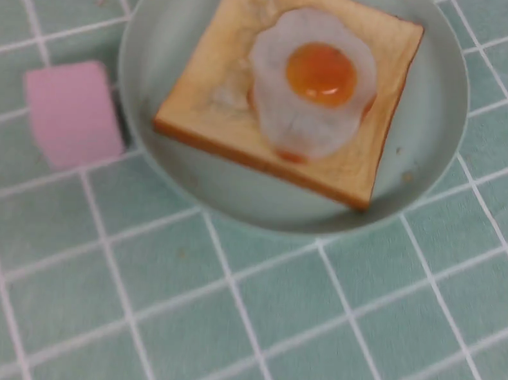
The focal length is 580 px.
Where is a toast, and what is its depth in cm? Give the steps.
Pixel: (218, 130)
Opposite edges: (198, 43), (392, 118)
Size in the image = √((392 − 198)² + (118 − 43)²) = 208 px
Actual size ≈ 11.1 cm
Depth = focal length × actual size / size in the image = 580 × 11.1 / 208 = 31.0 cm
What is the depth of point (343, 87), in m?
0.309
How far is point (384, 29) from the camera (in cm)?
33.5
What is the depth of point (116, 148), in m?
0.287
